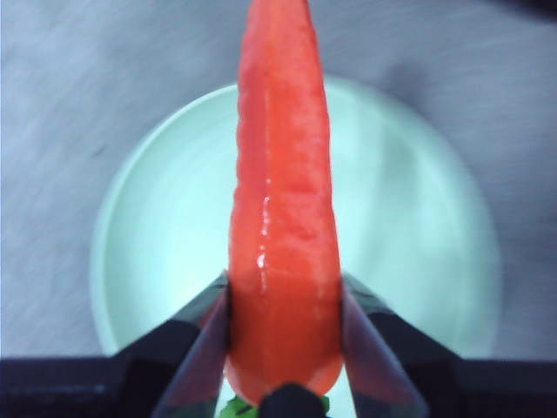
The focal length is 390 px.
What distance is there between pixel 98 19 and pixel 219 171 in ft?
0.533

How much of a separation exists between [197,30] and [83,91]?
3.68 inches

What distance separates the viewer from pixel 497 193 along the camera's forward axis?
207mm

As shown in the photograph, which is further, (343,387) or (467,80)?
(467,80)

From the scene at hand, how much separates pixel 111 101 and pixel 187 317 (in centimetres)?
23.3

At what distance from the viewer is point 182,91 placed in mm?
264

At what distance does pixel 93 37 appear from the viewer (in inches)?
11.50

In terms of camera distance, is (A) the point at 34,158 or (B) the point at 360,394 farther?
(A) the point at 34,158

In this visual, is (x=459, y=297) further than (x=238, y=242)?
Yes

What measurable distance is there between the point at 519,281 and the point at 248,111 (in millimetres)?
161

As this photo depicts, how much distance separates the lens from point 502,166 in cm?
20.9

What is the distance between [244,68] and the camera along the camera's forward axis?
0.129 m

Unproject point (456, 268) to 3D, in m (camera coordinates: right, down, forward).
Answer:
(0.088, 0.031, 0.203)

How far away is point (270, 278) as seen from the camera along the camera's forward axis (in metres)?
0.107

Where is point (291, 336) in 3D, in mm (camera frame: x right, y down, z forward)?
(2, 35, 106)

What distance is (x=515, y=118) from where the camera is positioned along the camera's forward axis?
0.699ft

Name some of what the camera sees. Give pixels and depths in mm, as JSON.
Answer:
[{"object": "carrot", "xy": [284, 235], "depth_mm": 111}]

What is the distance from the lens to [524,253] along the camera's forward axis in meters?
0.198
